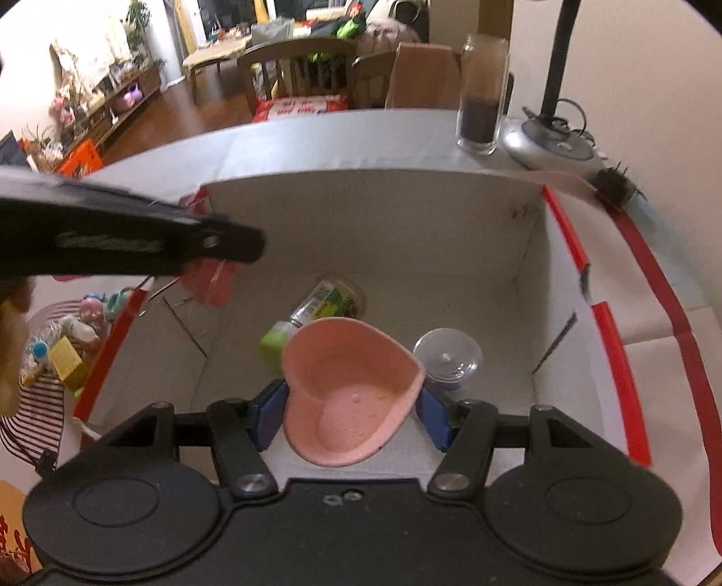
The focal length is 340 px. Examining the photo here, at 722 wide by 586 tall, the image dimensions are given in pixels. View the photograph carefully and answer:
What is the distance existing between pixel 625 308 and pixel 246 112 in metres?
2.83

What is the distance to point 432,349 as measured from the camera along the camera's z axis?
18.5cm

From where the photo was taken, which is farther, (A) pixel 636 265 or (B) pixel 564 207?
(B) pixel 564 207

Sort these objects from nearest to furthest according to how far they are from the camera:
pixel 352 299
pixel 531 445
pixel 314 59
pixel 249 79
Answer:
pixel 531 445 < pixel 352 299 < pixel 249 79 < pixel 314 59

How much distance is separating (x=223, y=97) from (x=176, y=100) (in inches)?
31.47

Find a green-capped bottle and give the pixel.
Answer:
(315, 311)

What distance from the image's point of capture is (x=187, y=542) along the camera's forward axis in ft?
0.12

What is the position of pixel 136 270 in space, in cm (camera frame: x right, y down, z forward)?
(-6.5, -1.1, 8.5)

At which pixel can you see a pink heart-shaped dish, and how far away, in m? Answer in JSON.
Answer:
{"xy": [349, 392], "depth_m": 0.137}

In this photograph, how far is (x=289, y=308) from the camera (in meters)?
0.29

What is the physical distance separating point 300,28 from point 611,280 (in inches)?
103.77

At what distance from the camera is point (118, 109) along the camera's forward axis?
244.5 cm

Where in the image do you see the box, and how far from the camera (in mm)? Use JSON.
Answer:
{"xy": [488, 253], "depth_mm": 274}

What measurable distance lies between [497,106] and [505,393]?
1.235ft

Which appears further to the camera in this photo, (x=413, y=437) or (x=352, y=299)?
(x=352, y=299)

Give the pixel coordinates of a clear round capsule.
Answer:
(449, 356)

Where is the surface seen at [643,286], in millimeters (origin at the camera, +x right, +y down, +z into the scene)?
(335, -24, 282)

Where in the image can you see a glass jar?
[481, 90]

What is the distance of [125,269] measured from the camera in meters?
0.08

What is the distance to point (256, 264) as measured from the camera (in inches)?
12.20

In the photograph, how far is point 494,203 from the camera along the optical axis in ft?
0.78

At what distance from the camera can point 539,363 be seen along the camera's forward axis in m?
0.22
